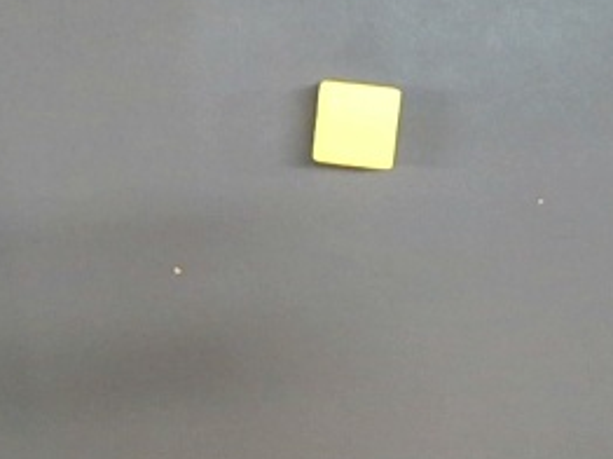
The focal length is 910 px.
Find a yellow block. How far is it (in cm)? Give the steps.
Position in the image: (356, 113)
Endpoints: (352, 164), (361, 85)
Size in pixels = √((361 − 352)² + (164 − 85)²) = 80 px
Real size ≈ 4.8 cm
Distance = focal length × real size / size in pixels = 910 × 4.8 / 80 = 54.6 cm
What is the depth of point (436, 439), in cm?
62.2
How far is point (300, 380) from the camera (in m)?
0.617
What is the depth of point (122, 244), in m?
0.603
